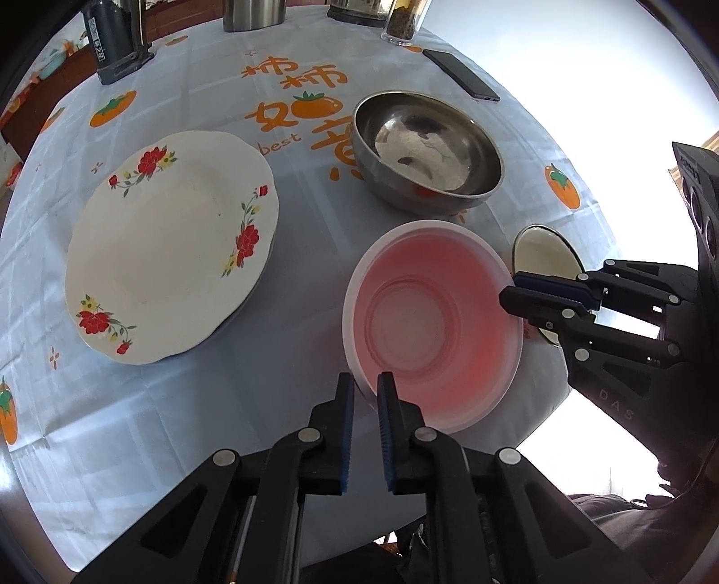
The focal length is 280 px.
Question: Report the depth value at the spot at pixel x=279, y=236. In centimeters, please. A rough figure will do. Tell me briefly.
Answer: The camera is separated from the spot at pixel x=279, y=236 by 20 cm.

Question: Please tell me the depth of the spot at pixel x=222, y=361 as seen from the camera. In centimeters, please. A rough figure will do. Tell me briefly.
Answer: The spot at pixel x=222, y=361 appears at a camera distance of 17 cm.

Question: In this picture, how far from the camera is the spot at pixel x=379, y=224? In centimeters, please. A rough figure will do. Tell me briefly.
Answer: In camera coordinates, the spot at pixel x=379, y=224 has a depth of 21 cm.

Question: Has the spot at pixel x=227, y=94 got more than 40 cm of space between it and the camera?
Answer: No

